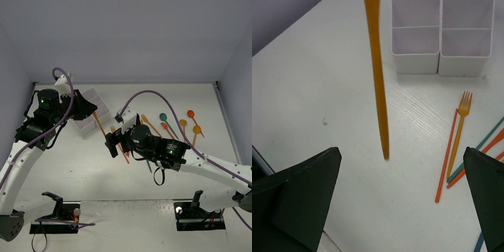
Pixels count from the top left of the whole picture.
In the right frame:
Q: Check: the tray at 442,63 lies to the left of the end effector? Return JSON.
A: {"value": false}
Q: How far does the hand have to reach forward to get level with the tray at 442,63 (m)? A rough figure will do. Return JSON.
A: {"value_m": 0.28}
